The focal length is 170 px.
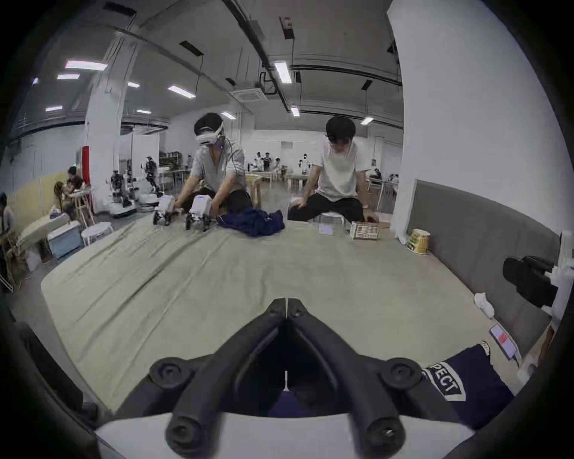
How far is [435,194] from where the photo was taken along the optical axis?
711mm

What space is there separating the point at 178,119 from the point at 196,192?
37.265ft

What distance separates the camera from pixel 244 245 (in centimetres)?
71.3

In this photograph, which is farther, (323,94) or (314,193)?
(323,94)

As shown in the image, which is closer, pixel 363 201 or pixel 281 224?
pixel 281 224

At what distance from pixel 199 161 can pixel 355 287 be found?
4.476 ft

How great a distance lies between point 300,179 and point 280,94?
12.640 feet

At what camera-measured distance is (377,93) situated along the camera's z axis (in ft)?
19.05

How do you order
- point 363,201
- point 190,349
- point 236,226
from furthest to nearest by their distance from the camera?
point 363,201, point 236,226, point 190,349

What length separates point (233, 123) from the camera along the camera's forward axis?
8.17m

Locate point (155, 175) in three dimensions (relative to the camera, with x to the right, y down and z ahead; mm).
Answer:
(-3129, -1291, 3127)

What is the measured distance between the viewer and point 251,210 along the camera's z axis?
853mm

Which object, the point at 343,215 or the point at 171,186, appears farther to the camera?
the point at 171,186

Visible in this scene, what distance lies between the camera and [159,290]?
397 millimetres

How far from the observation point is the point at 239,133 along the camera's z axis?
837.5 cm

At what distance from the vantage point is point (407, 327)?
323 millimetres

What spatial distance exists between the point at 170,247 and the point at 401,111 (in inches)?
454.41

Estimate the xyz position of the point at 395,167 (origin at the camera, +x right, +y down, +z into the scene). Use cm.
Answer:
(610.5, -351.5, 793.1)

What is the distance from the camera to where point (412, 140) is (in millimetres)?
1042

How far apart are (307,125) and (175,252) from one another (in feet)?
30.55

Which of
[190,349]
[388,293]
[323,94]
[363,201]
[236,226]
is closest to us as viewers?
[190,349]

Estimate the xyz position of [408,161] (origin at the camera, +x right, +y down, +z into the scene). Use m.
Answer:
(1.043, -0.589, 1.142)

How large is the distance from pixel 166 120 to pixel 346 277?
13122 millimetres
